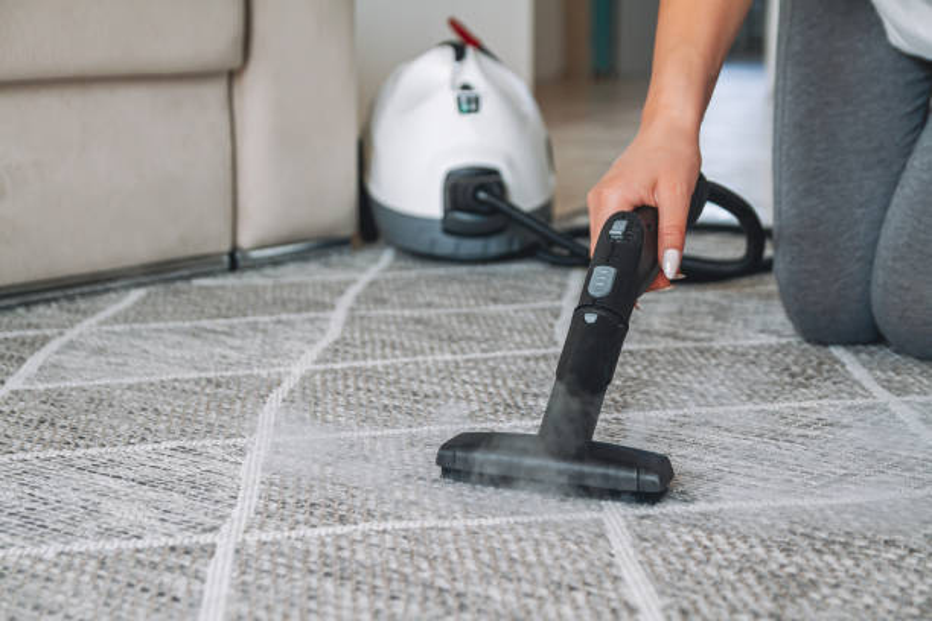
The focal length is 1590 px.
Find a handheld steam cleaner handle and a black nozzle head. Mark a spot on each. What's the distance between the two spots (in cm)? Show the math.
Handheld steam cleaner handle: pixel (600, 329), depth ≈ 159.6 cm
Black nozzle head: pixel (553, 469), depth ≈ 162.8 cm
Difference across the image ≈ 15.1 cm
Depth difference = 162.8 - 159.6 = 3.2 cm
Distance = √(difference across the image² + depth difference²) = √(15.1² + 3.2²) = 15.4 cm
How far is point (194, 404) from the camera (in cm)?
200.7
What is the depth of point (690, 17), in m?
1.75
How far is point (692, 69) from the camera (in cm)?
173.3
